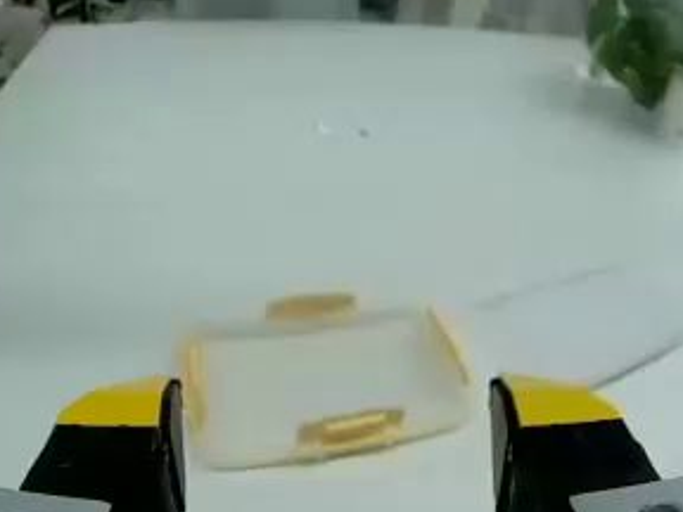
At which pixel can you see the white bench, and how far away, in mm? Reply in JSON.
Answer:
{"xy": [276, 169], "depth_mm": 521}

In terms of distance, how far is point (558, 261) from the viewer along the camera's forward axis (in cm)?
44.0

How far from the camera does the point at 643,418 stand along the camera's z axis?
0.298m

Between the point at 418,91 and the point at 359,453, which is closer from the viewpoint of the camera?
the point at 359,453

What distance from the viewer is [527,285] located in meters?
0.409

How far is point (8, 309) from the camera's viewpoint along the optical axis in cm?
31.7

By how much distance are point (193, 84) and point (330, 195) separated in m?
0.354

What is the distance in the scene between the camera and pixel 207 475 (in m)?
0.254

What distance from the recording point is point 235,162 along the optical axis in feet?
1.729

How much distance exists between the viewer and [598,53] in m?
0.805

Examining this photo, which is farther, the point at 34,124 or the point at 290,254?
the point at 34,124

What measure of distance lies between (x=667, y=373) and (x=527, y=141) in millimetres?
416

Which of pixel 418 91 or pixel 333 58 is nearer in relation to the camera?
pixel 418 91

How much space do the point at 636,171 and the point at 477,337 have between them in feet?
1.438

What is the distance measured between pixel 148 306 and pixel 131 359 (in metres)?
0.050

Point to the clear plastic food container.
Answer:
(323,382)

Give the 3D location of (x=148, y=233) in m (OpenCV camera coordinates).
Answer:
(-0.165, -0.015, 0.412)

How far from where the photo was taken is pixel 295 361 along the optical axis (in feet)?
1.078

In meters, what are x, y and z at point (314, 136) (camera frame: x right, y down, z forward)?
(-0.033, -0.144, 0.597)

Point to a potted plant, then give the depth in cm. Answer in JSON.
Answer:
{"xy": [672, 43], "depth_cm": 62.8}
